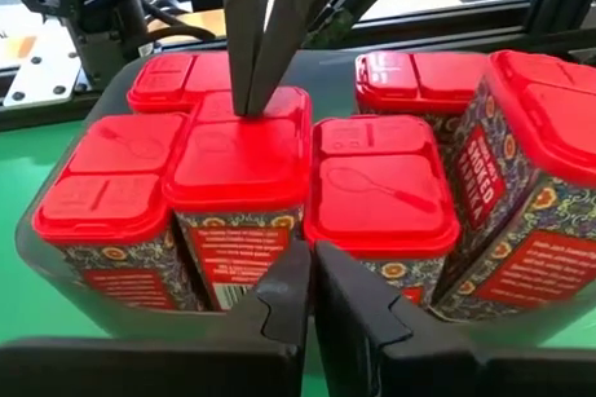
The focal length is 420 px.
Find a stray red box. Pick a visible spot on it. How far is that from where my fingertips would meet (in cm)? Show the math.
Where the fingertips would meet: pixel (310, 261), depth: about 11.0 cm
Stray red box: pixel (568, 162), depth: about 10.5 cm
Ahead = object depth - fingertip depth = 10.5 - 11.0 = -0.5 cm
Right of the fingertips: about 6.5 cm
Down from the fingertips: about -2.6 cm
Total distance = sqrt(ahead^2 + right^2 + down^2) = sqrt((-0.5)^2 + 6.5^2 + (-2.6)^2) = 7.0 cm
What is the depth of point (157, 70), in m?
0.181
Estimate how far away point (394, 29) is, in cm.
36.1
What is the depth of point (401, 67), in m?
0.171
